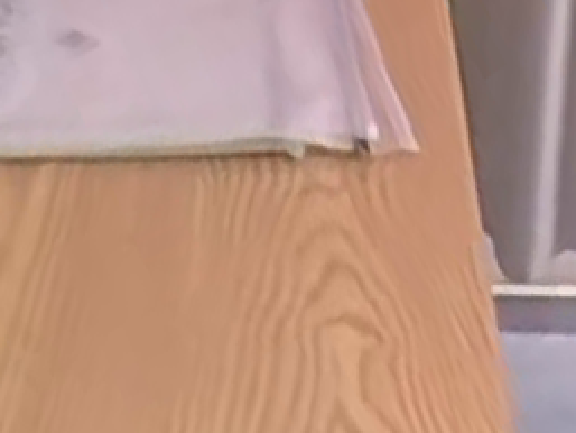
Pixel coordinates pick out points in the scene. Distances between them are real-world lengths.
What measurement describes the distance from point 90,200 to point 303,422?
0.24 m

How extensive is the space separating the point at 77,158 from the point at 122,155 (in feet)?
0.09

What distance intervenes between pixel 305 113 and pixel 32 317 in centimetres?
26.0

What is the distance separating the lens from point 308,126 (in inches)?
39.81

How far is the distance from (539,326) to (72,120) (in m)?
1.14

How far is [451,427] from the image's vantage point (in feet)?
2.54

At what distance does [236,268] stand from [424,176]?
0.563 feet

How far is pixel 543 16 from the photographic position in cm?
182.2

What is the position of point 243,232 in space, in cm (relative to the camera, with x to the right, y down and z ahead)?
(-2.7, 0.9, 92.3)

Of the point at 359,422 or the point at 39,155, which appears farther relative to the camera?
the point at 39,155

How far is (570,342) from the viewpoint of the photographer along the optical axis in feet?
6.68

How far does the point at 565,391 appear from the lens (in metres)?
1.99

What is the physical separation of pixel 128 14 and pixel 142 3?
1.09 inches

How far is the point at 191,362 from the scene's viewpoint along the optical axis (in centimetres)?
82.8

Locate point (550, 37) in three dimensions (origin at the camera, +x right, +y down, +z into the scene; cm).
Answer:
(30.9, -21.1, 181.7)

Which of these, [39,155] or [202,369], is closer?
[202,369]

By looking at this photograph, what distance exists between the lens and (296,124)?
1.00 metres

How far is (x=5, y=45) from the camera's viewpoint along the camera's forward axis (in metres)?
1.11

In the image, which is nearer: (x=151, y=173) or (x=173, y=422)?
(x=173, y=422)

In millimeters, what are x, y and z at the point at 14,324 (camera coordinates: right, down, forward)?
(-147, 57, 838)

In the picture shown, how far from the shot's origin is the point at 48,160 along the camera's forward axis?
98.4 centimetres
